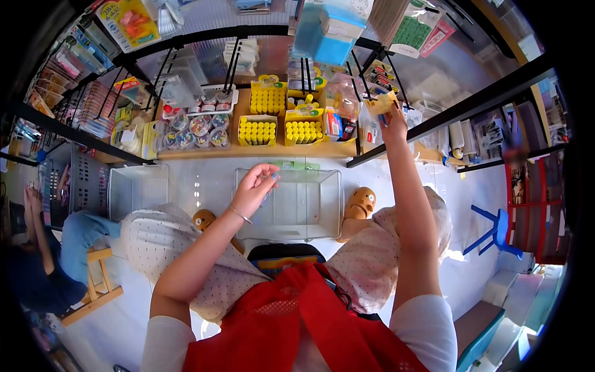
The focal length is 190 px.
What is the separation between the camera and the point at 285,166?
726 mm

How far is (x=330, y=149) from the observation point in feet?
2.252

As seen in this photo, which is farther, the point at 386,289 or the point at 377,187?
the point at 377,187

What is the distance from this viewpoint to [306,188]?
77.5 cm

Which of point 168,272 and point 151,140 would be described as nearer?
point 168,272

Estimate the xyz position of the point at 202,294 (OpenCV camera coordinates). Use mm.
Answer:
(-185, 241, 343)

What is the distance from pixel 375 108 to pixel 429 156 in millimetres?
560

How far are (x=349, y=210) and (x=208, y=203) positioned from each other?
0.592 meters

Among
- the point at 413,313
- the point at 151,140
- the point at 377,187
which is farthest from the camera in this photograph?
the point at 377,187

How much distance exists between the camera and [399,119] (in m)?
0.363

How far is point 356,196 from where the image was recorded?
75.2 centimetres

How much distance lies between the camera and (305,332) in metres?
0.197

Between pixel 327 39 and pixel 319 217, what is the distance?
2.224ft

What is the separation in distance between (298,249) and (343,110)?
0.475m

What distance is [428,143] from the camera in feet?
2.354

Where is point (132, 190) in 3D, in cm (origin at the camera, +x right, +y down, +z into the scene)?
(-72.1, 2.2, 67.7)

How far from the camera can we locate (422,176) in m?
0.854

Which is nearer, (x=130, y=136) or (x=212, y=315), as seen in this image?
(x=212, y=315)

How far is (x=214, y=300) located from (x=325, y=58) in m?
0.492

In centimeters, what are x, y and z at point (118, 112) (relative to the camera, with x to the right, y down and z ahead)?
(-78.1, -34.0, 57.4)

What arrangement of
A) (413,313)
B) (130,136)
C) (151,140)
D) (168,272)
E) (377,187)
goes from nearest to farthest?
(413,313)
(168,272)
(130,136)
(151,140)
(377,187)

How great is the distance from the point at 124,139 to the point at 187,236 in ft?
1.765

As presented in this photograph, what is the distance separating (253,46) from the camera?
1.253 feet
